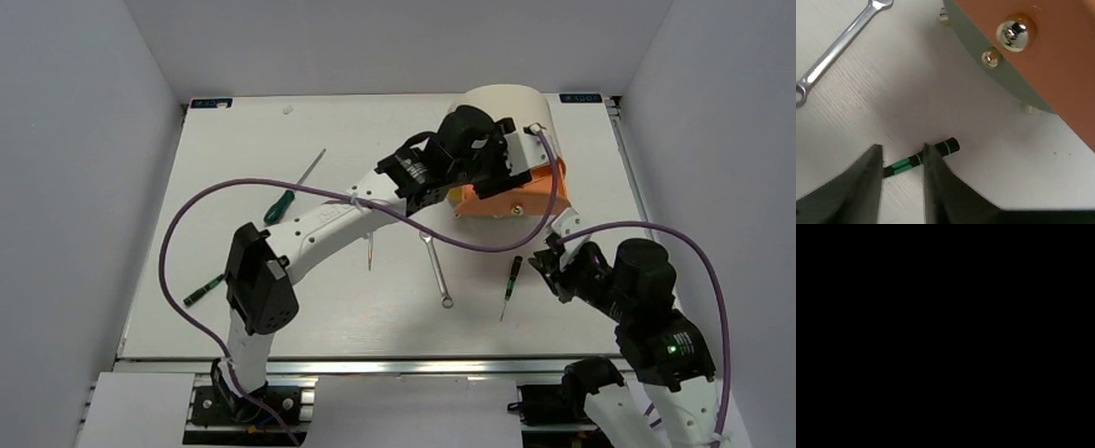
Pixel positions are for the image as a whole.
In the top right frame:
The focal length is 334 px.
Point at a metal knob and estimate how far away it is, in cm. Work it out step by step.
Location: (1012, 33)
Opposite edges: (1003, 46), (1029, 19)
Span in pixels = √((1029 - 1003)² + (46 - 19)²) = 37 px
Real span ≈ 2.1 cm
Distance from the camera = focal length × real span / span in pixels = 334 × 2.1 / 37 = 19.0 cm
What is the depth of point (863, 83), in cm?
38.2
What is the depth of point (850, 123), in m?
0.37
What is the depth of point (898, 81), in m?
0.39
